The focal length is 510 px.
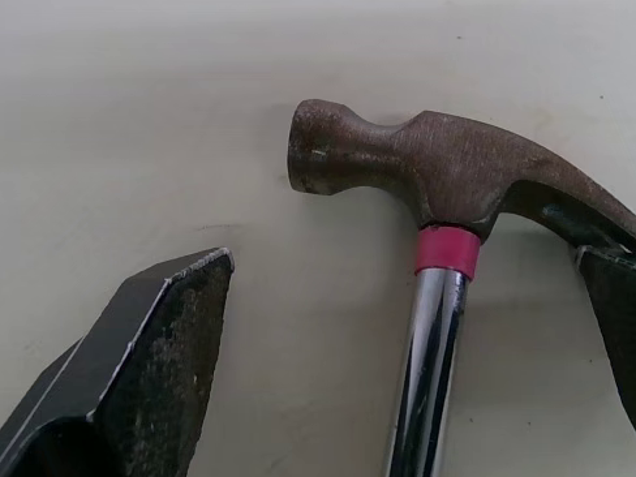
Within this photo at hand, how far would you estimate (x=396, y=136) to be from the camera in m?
0.10

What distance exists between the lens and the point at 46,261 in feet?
0.36

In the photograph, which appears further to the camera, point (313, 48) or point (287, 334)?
point (313, 48)

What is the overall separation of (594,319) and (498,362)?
2.2 cm

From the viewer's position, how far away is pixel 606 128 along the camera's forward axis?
0.11 meters

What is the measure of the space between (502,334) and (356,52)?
7.4cm

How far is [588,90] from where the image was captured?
0.11 m

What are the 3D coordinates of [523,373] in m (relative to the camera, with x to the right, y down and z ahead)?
(0.039, 0.025, 0.093)

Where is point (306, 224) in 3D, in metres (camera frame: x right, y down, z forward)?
(-0.002, -0.003, 0.108)

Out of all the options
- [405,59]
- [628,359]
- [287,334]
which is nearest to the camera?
[628,359]

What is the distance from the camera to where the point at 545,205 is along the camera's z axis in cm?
9.2

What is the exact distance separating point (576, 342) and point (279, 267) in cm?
6.1

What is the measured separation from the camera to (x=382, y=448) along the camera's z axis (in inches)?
3.59

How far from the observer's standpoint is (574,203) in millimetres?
89

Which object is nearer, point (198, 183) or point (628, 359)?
point (628, 359)

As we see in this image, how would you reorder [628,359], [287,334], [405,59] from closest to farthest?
[628,359]
[287,334]
[405,59]

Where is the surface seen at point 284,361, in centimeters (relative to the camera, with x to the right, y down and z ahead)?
(-0.6, 2.4, 9.8)

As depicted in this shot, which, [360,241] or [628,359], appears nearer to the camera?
[628,359]

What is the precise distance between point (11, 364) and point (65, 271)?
2.0 centimetres

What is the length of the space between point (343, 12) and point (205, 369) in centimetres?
9.4

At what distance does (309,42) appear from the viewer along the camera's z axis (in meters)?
0.13

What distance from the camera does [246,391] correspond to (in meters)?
0.10

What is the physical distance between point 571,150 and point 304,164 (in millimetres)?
58
